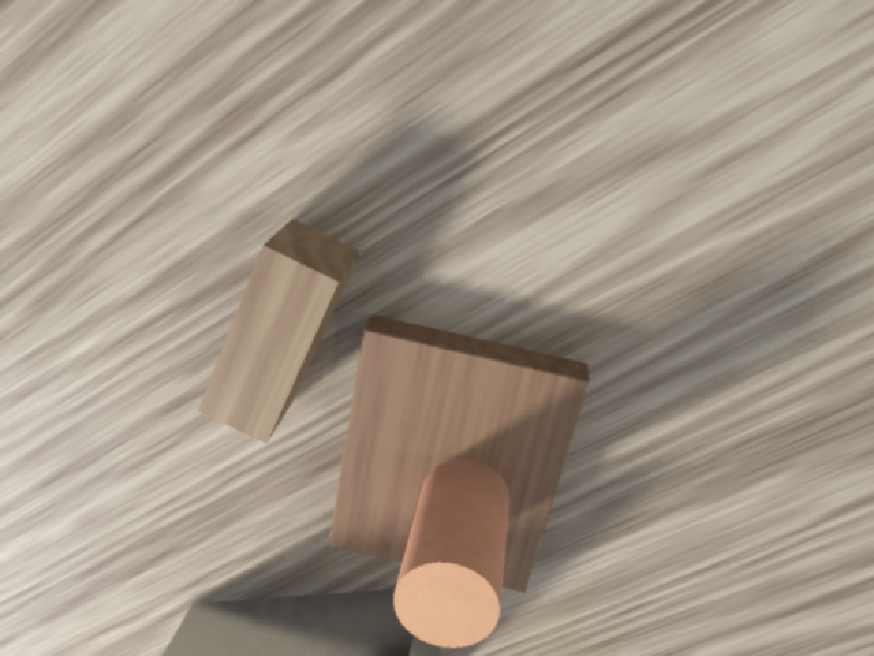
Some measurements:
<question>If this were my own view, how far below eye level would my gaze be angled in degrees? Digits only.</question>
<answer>66</answer>
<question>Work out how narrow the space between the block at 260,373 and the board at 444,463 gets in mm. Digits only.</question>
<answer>13</answer>
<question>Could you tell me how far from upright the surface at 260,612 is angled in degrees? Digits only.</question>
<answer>0</answer>
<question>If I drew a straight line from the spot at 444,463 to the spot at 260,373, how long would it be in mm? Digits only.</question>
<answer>73</answer>
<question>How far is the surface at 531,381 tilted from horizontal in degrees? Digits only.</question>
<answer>0</answer>
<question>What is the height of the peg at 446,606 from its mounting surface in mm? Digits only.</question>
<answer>57</answer>
